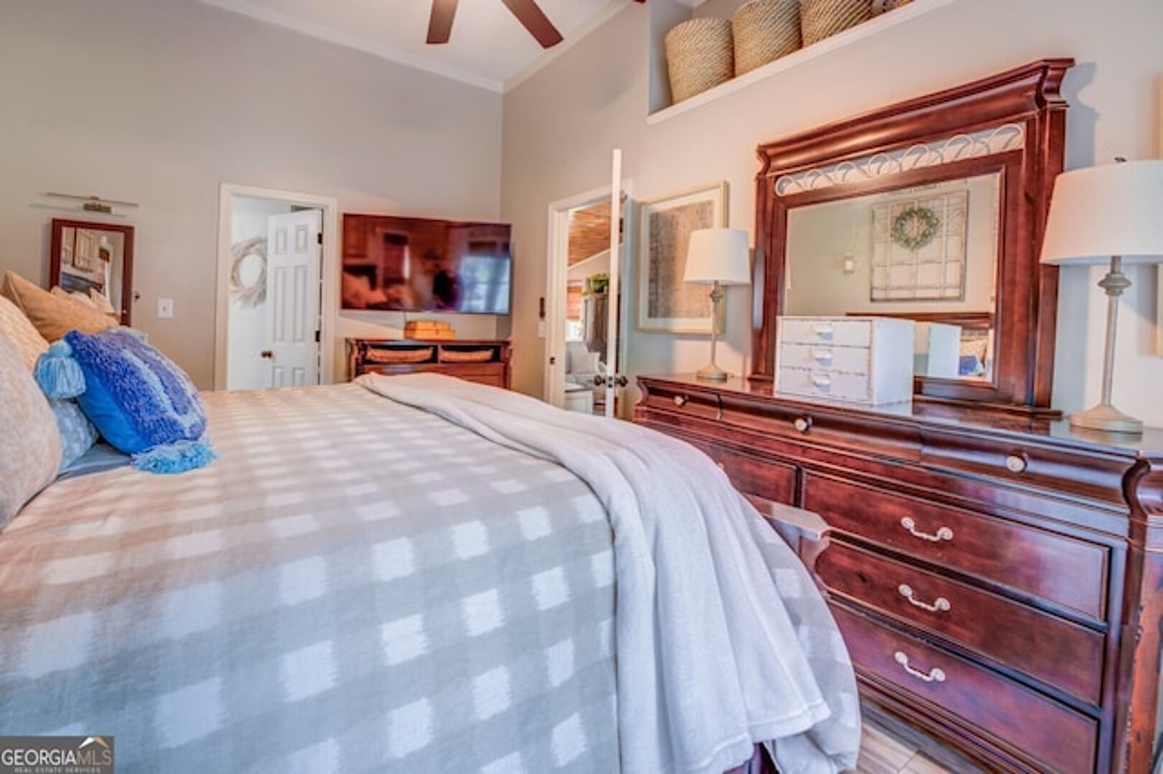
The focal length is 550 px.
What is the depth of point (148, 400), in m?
1.110
